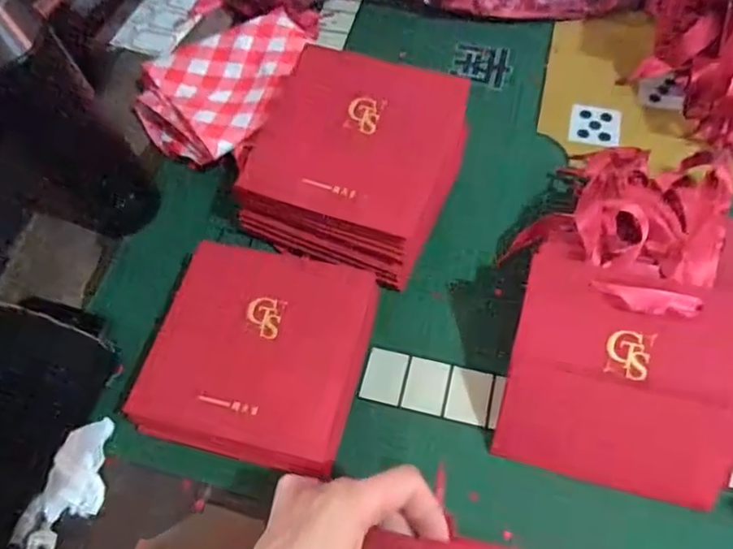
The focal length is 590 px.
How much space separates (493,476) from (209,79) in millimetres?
418

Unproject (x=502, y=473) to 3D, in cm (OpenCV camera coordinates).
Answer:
(9.0, 13.1, 39.0)

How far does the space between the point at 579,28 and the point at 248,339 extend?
0.448m

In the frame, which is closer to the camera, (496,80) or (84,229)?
(84,229)

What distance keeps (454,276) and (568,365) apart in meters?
0.118

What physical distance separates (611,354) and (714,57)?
0.936ft

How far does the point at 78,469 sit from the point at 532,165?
0.423 m

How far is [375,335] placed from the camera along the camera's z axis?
1.458ft

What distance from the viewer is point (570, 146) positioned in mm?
522

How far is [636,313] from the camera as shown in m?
0.373

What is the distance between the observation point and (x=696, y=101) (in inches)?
19.53

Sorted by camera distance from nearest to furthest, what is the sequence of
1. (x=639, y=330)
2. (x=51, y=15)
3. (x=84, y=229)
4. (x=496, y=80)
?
(x=639, y=330) < (x=51, y=15) < (x=84, y=229) < (x=496, y=80)

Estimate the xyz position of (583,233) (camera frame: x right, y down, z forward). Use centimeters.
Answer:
(14.6, -2.8, 39.8)

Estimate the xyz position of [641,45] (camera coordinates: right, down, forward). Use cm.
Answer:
(26.7, -22.2, 57.3)

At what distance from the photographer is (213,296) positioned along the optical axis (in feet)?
1.396

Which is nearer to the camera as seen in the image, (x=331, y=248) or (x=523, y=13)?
(x=331, y=248)

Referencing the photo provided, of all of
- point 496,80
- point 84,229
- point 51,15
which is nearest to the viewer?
point 51,15

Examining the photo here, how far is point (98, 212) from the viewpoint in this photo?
1.594 feet

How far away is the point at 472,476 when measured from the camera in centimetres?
39.3

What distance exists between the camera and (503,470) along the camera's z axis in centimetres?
39.0

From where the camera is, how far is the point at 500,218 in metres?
0.489

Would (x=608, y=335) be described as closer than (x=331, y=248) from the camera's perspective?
Yes

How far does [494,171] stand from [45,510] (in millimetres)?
424
